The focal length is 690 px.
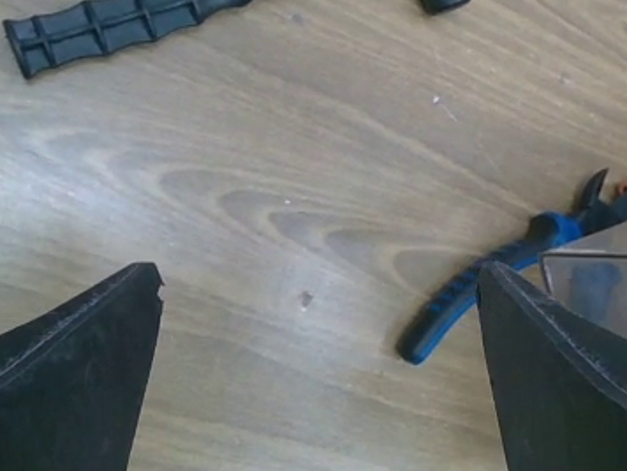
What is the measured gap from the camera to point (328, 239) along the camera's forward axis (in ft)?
1.024

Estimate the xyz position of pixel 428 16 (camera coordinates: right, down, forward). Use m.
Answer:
(0.057, -0.107, 0.331)

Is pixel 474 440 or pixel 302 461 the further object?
pixel 474 440

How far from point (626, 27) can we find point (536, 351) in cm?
33.3

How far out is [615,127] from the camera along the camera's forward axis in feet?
1.215

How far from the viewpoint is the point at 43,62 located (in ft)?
0.865

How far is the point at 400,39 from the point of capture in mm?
326

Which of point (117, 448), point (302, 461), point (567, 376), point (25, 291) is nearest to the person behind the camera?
point (567, 376)

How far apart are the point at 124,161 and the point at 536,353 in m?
0.214

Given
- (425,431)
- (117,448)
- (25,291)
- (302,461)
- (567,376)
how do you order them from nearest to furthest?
(567,376)
(117,448)
(25,291)
(302,461)
(425,431)

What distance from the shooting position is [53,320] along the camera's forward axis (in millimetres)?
110

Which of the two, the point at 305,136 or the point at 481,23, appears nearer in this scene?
the point at 305,136

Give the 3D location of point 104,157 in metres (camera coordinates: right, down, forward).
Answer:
(-0.084, -0.031, 0.280)

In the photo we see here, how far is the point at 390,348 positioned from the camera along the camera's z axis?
0.322 meters

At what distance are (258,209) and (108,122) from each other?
0.234 ft

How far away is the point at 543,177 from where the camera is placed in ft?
1.157

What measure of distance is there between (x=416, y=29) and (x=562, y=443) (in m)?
0.268

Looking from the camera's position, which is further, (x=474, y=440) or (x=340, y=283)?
(x=474, y=440)

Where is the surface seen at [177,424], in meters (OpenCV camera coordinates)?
(-0.055, 0.076, 0.289)

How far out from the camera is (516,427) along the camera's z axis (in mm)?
119

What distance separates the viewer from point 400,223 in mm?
324

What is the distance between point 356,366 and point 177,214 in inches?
4.14

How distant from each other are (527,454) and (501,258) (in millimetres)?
220
